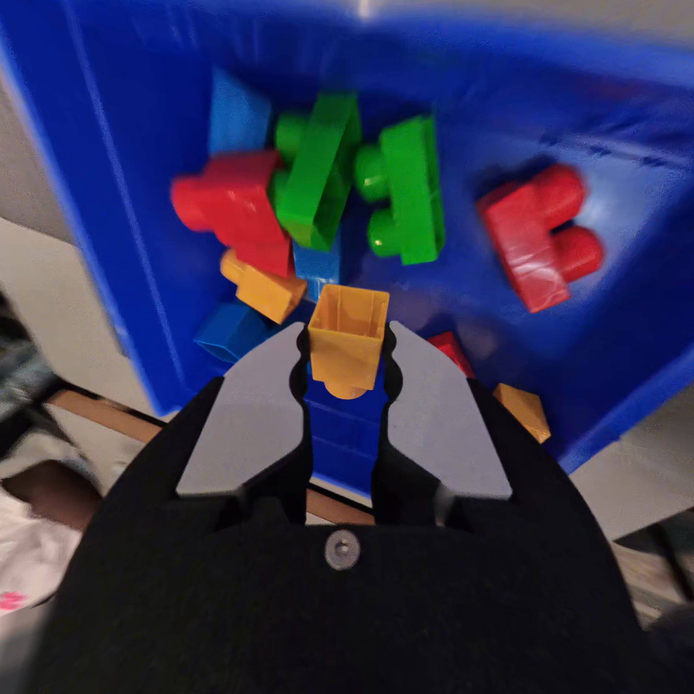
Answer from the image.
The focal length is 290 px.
Depth estimate for the small orange one-stud block seen at (347,347), please. Approx. 0.124 metres.
Is the spot at (408,471) or is the blue bin seen at (563,105) the farther one from the camera? The blue bin seen at (563,105).
The spot at (382,512) and the spot at (18,526): which one is nearer to the camera? The spot at (382,512).
Please report the distance between the lens and the spot at (80,8). Approx. 0.098 metres.
Estimate the camera's range to the spot at (461,208). Approx. 0.169 metres.
Measure the blue bin seen at (563,105) to the small orange one-stud block seen at (347,347), straight line. Approx. 0.105 metres.
Range to the spot at (127,25)? Approx. 0.106 metres.
The spot at (99,167) from the spot at (408,471), distance? Approx. 0.172 metres.
